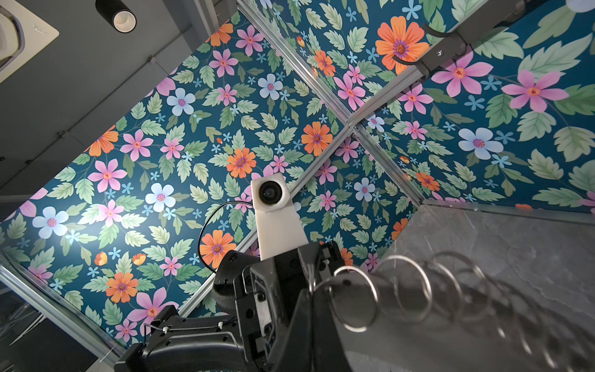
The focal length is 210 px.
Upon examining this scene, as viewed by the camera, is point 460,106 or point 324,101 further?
point 324,101

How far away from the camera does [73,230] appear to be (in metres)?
0.642

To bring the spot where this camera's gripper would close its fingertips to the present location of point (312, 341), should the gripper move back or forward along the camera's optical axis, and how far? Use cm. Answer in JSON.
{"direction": "back", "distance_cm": 2.8}

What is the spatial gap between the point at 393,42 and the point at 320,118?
0.380 metres

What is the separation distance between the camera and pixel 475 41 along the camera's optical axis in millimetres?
341

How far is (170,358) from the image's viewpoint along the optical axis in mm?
277

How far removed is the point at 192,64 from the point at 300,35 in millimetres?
383

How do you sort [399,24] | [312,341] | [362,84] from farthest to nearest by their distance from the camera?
[362,84] > [399,24] > [312,341]

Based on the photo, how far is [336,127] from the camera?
803 mm

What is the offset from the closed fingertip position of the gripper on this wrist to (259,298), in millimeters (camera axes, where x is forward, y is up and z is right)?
(80, -43, -42)

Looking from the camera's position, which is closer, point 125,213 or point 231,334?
point 231,334

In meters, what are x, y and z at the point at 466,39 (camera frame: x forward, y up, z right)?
(0.313, 0.197, 0.231)

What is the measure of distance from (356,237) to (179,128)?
0.733m

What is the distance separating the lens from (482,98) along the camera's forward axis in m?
0.397

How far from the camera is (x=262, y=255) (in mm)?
206

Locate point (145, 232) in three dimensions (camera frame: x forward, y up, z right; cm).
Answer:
(67.7, -16.0, -54.0)

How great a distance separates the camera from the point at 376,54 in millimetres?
496

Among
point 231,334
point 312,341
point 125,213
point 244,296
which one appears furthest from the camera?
point 125,213

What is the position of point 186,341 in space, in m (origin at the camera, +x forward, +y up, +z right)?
(0.281, -0.204, -0.169)

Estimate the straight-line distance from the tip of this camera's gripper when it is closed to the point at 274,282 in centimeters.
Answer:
7.8

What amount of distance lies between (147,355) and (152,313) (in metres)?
0.527

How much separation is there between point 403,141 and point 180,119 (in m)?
0.742

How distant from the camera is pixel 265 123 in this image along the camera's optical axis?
757 millimetres

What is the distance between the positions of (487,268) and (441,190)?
298 millimetres

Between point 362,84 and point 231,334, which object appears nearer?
point 231,334

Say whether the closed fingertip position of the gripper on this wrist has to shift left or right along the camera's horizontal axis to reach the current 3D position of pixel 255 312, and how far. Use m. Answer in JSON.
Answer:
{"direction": "left", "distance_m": 0.046}

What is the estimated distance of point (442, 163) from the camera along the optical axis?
604 millimetres
